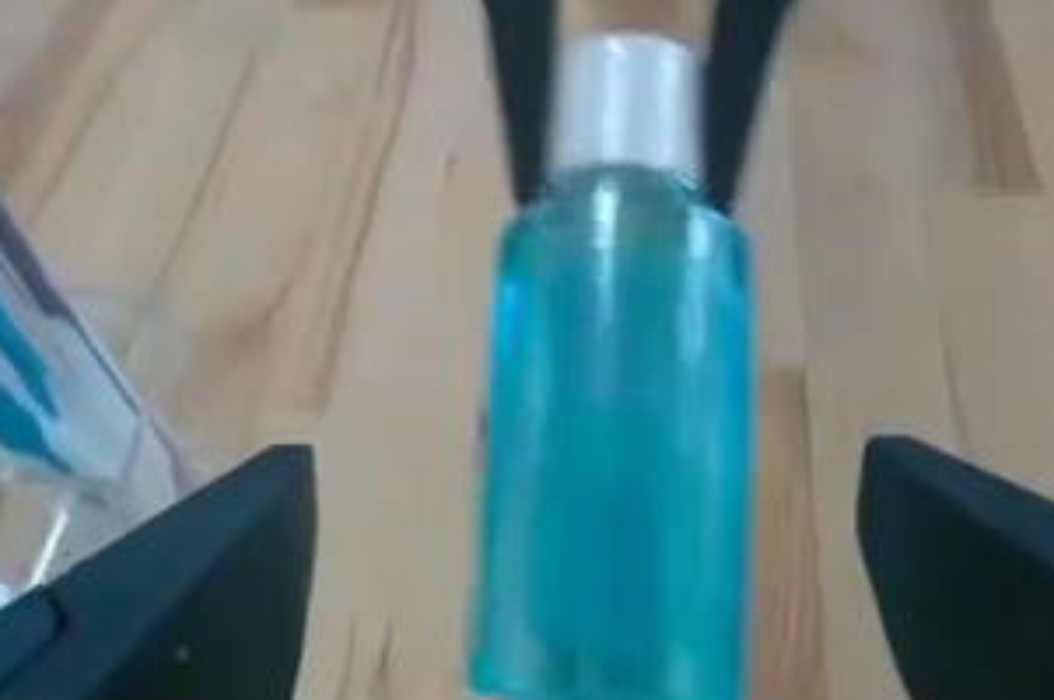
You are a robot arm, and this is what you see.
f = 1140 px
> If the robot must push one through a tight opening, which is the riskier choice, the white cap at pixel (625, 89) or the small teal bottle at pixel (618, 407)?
the small teal bottle
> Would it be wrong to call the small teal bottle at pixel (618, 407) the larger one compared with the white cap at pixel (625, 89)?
no
